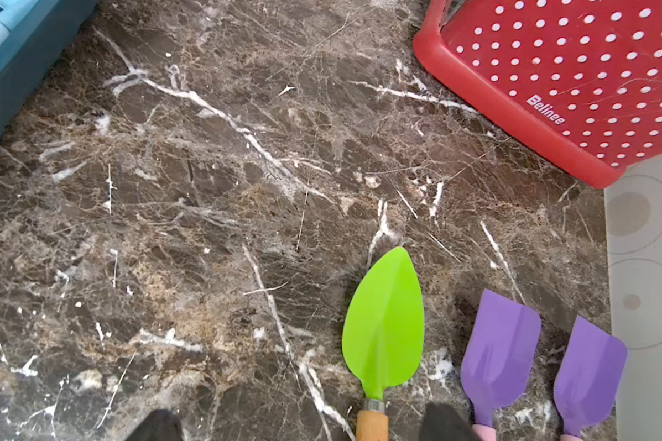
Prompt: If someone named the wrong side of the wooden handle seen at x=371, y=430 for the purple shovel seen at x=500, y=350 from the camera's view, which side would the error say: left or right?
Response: left

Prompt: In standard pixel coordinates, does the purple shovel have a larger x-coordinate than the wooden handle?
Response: yes

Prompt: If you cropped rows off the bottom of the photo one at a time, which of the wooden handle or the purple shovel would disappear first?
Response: the wooden handle

